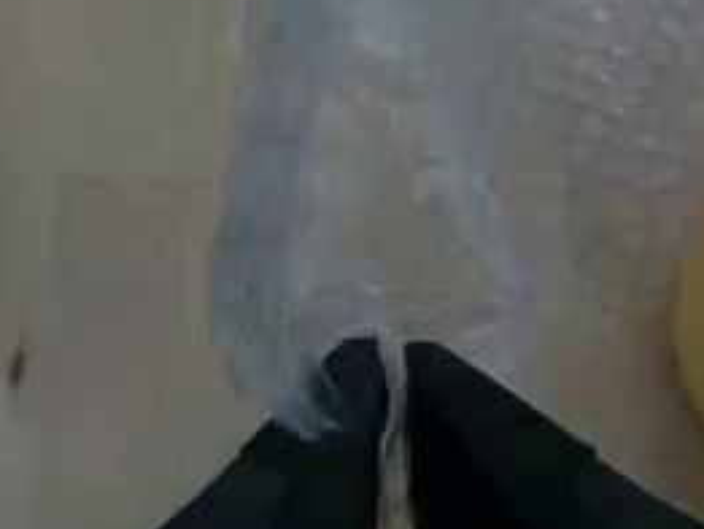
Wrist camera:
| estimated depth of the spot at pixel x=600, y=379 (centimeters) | 21.1 |
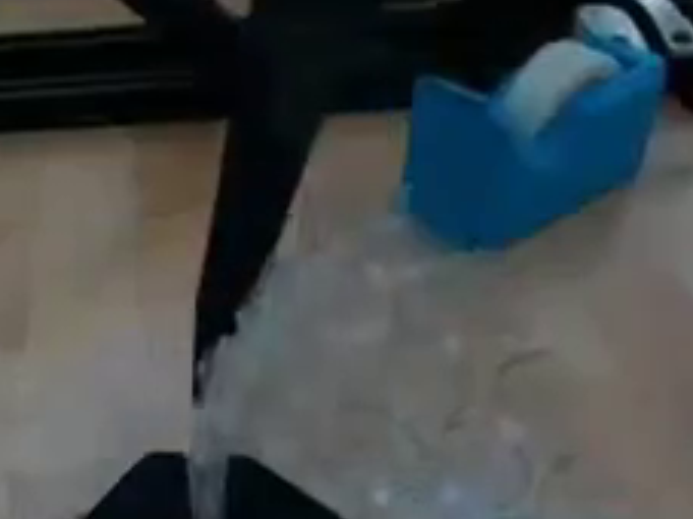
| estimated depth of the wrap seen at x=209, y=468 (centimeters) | 9.7 |
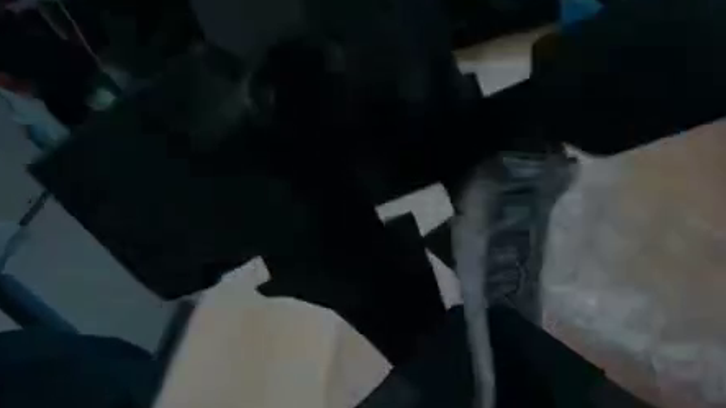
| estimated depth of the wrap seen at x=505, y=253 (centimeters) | 12.9 |
